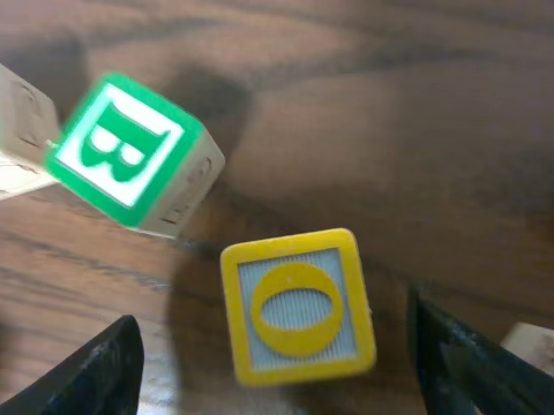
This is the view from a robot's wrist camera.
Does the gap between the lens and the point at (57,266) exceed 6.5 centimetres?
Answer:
yes
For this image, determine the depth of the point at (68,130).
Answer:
8.9 centimetres
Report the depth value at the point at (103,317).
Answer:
11.1 centimetres
